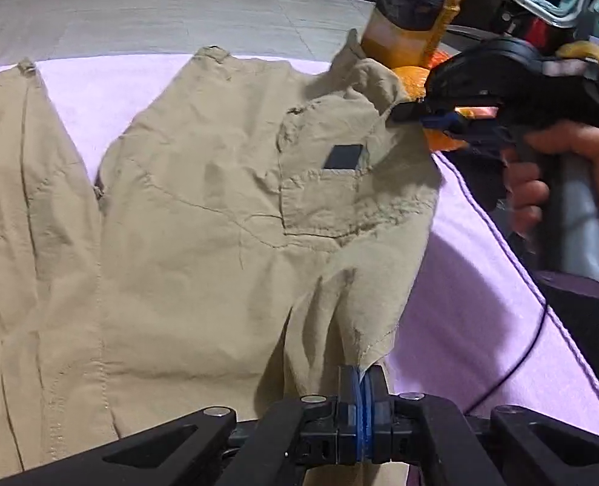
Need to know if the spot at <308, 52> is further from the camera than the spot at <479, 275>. Yes
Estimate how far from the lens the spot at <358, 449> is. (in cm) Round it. 9 centimetres
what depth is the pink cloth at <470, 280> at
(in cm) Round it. 34 centimetres
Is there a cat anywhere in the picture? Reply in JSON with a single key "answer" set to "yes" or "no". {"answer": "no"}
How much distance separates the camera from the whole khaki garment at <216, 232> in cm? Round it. 30 centimetres
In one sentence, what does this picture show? A gripper at the bottom of the view is pinching part of a khaki garment spread on a pale purple cloth, while a hand at the right holds a dark device by the garment's other edge.
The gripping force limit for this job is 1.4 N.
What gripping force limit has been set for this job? The gripping force limit is 1.4 N.
